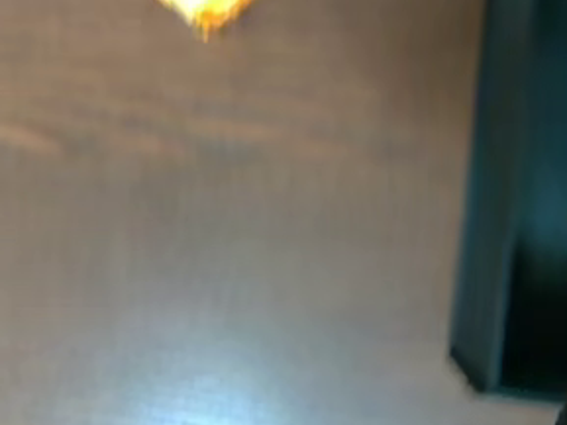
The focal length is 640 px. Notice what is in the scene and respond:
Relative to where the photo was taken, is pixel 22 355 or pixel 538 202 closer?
pixel 538 202

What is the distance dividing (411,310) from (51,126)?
208mm

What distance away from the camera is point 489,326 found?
0.776 feet

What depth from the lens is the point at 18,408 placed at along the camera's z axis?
328 mm

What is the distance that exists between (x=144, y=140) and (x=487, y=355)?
0.195m

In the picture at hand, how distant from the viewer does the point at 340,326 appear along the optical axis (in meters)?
0.309

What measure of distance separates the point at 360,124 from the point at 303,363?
4.70 inches

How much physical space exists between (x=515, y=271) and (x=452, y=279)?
0.092 ft

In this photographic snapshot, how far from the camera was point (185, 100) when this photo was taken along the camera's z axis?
32.5 centimetres

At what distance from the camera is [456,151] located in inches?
12.07

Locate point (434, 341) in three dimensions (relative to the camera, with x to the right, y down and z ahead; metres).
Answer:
(0.070, 0.060, 0.303)

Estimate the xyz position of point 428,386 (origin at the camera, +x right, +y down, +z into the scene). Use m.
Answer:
(0.067, 0.081, 0.302)

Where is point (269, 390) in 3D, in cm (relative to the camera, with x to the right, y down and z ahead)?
(-0.7, 8.6, 31.2)

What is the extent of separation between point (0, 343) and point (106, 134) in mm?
124

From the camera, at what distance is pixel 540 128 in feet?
0.982

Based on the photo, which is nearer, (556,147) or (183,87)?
(556,147)

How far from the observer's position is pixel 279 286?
0.314 m

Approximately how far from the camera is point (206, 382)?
12.44 inches

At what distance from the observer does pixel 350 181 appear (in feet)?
1.024

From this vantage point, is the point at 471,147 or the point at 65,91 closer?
the point at 471,147

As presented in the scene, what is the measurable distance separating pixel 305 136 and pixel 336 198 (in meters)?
0.035
